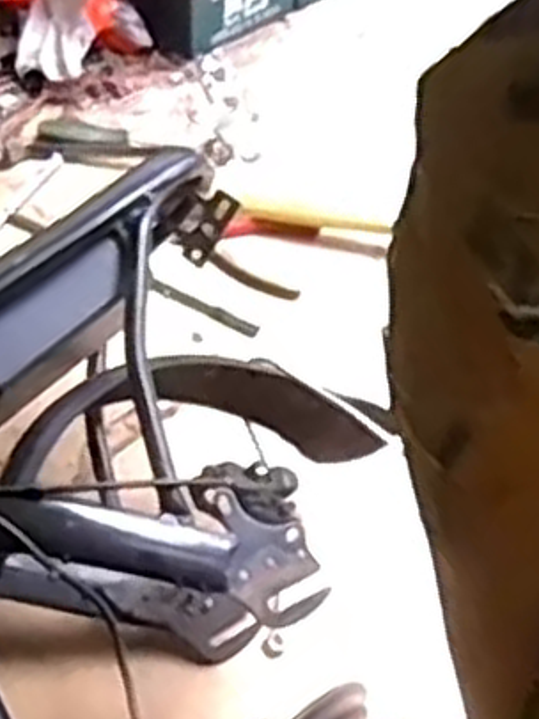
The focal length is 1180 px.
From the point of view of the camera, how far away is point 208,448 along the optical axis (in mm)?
990

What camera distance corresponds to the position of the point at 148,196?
0.887m

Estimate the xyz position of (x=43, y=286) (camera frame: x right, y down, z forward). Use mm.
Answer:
(-161, -50, 850)

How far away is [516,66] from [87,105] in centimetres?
120.3

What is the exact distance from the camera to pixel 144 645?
896 mm

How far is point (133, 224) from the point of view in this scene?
0.880 m

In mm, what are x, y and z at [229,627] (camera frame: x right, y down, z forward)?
(-32, 214, 924)

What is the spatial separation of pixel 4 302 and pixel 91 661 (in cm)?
28.8

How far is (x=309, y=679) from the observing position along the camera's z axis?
898 mm

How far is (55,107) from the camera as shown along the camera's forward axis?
4.317 feet

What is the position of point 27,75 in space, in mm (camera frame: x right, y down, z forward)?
(-266, -308, 1339)

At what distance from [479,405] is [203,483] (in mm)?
556

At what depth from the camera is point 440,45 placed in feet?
4.586

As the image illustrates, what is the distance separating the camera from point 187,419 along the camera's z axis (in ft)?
3.298

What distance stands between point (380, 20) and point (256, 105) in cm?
20.9

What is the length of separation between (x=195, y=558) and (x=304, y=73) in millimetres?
769

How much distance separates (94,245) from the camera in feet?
2.873
